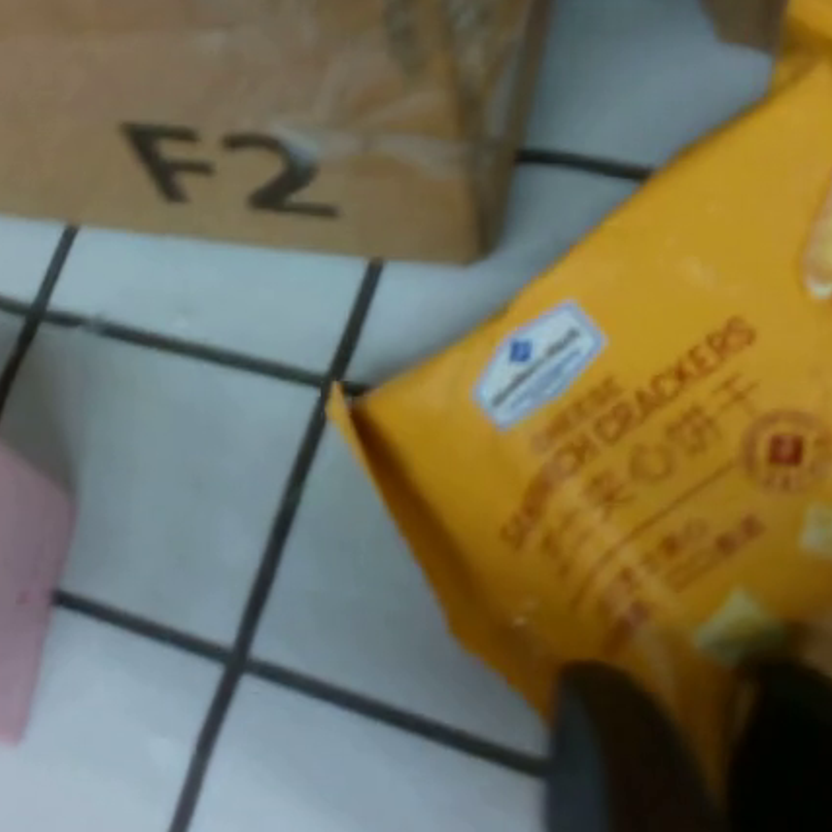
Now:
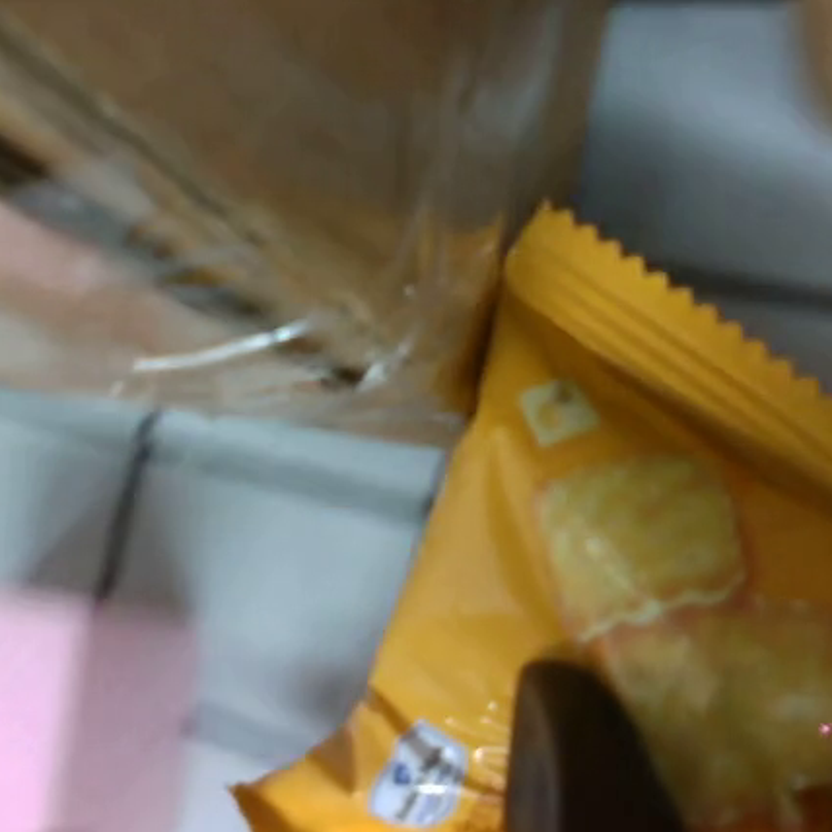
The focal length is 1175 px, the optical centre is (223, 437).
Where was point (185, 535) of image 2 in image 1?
[77, 403]
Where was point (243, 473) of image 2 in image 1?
[146, 340]
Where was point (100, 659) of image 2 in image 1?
out of view
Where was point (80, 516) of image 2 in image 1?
out of view
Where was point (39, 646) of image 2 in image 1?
out of view
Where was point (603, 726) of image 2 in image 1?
on the gripper
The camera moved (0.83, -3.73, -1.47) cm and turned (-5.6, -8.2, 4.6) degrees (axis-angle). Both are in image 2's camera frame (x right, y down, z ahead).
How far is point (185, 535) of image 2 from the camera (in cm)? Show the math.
Same point in image 1: (77, 403)
Lens distortion: small
Without the rotation = (77, 403) rotated by (5.6, 8.2, -4.6) degrees = (239, 293)
Shift in y = 293 − 535 = -242 px
Pixels from centre = 293 − 437 = -144 px
Depth = (focal length × move down − pixels from centre × move ahead) ÷ shift = (1175 × (-3.73) − (-144) × (-1.47)) ÷ (-242) = (-4382.75 − 211.68) ÷ (-242) = -4594.43 ÷ (-242) = 19.0 cm
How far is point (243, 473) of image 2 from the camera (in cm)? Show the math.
Same point in image 1: (146, 340)
Lens distortion: small
Without the rotation = (146, 340) rotated by (5.6, 8.2, -4.6) degrees = (302, 223)
Shift in y = 223 − 473 = -250 px
Pixels from centre = 223 − 437 = -214 px
Depth = (focal length × move down − pixels from centre × move ahead) ÷ shift = (1175 × (-3.73) − (-214) × (-1.47)) ÷ (-250) = (-4382.75 − 314.58) ÷ (-250) = -4697.33 ÷ (-250) = 18.8 cm
